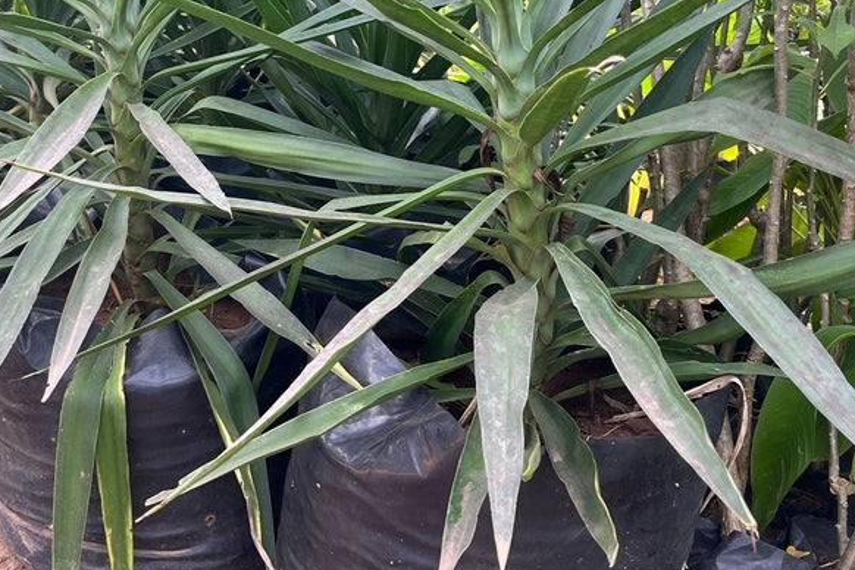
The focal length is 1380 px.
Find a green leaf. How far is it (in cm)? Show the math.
Position in the image: (341, 351)
Edge pixels: (162, 501), (506, 193)
Size in the image = sqrt((506 - 162)**2 + (501 - 193)**2) = 462 px
Physical size ~ 38.3 cm
Depth = focal length * physical size / size in the image = 1380 * 38.3 / 462 = 114.4 cm
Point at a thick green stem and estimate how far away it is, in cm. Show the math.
Position in the image: (529, 229)
Edge pixels: (509, 97), (544, 379)
Size in the image = sqrt((544 - 509)**2 + (379 - 97)**2) = 284 px
Physical size ~ 28.2 cm
Depth = focal length * physical size / size in the image = 1380 * 28.2 / 284 = 137.0 cm
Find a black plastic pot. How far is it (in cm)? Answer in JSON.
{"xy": [157, 462], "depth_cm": 163.4}
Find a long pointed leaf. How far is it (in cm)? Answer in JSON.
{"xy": [504, 397], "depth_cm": 113.7}
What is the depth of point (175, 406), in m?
1.62
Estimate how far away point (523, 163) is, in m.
1.33
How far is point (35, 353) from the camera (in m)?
1.63
